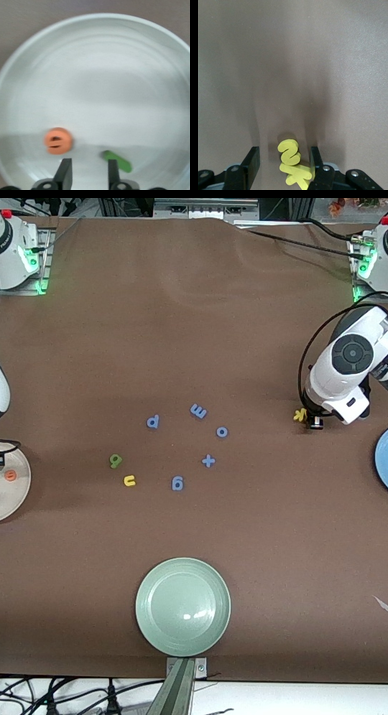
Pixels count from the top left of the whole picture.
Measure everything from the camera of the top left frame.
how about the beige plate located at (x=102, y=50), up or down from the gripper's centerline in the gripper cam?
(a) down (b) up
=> (b) up
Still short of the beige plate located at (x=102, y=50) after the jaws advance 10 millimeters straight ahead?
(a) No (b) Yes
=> (b) Yes
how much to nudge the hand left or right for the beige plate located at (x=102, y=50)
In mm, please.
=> 10 millimeters right.
